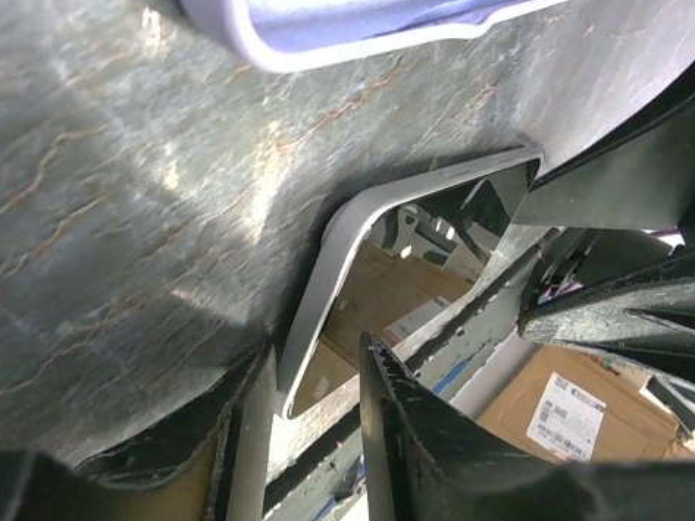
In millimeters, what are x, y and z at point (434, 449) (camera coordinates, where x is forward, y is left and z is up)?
(77, -12, -26)

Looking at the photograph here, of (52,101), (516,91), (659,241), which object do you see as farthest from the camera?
(659,241)

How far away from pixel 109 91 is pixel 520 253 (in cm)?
32.0

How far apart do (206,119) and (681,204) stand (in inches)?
9.14

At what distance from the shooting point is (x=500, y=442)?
84mm

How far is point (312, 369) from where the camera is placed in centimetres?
15.8

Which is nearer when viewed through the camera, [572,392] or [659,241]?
[659,241]

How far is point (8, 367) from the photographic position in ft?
0.270

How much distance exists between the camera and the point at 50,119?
0.220ft

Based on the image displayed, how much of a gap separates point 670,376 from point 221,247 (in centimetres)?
17.5

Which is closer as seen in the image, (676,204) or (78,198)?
(78,198)

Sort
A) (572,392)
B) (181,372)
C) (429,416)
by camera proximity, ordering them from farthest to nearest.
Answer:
1. (572,392)
2. (181,372)
3. (429,416)

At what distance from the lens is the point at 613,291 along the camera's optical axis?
7.55 inches

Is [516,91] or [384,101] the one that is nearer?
[384,101]

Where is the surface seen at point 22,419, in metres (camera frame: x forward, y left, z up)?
(0.090, 0.053, -0.026)

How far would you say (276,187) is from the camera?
113 mm

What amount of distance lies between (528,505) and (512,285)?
35.7 centimetres

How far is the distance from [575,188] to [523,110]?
52 mm

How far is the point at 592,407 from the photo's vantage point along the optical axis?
751mm

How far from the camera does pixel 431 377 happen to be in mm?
339

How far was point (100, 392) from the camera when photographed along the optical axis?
10.3 centimetres

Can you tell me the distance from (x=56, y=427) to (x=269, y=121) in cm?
6.6

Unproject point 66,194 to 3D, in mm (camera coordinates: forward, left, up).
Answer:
(75, 37, 9)
